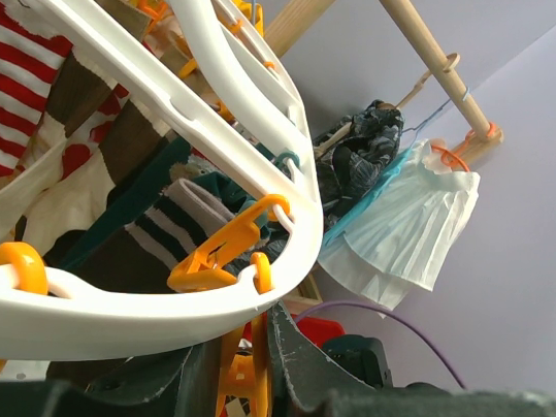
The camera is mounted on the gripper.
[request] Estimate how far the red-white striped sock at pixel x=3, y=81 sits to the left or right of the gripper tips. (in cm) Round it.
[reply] 24 cm to the left
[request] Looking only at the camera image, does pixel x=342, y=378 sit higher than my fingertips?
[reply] no
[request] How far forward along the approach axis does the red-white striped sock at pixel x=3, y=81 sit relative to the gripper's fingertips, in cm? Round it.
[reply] 28 cm
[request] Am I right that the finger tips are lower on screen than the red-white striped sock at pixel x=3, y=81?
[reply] yes
